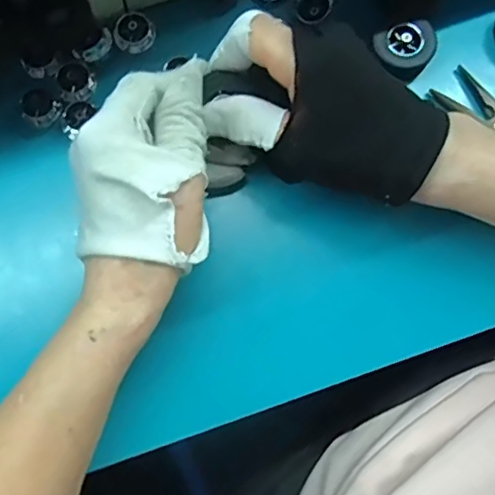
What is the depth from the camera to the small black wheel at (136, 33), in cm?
34.9
